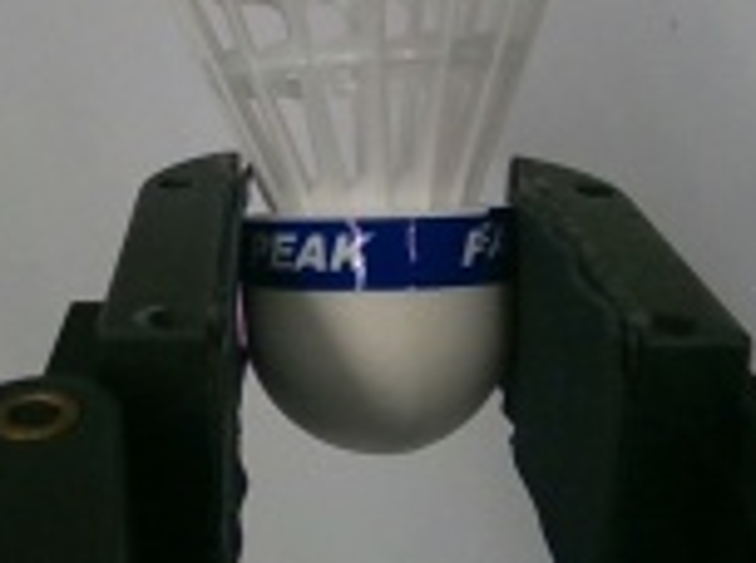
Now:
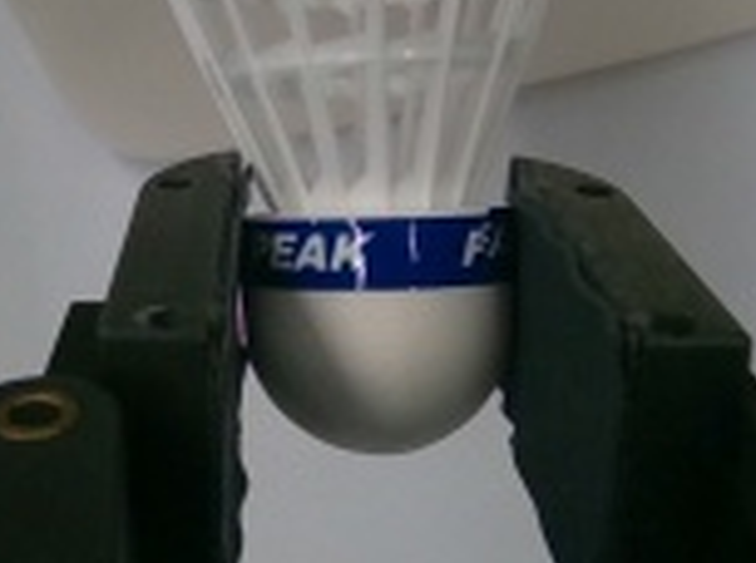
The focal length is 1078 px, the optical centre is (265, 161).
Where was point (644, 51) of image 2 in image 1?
out of view
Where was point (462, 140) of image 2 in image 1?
moved
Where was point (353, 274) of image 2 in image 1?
moved
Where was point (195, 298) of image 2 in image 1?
on the gripper
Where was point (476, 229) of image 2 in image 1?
on the gripper
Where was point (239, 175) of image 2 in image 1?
on the gripper
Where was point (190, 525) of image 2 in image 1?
on the gripper
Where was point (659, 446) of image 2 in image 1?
on the gripper
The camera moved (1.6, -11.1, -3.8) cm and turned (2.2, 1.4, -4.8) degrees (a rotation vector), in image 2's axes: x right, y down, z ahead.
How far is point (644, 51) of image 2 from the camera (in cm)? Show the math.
Same point in image 1: out of view, so can't triangulate
Estimated depth ≈ 32.6 cm
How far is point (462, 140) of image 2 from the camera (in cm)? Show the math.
Same point in image 1: it moved, so can't triangulate
Estimated depth ≈ 8.9 cm
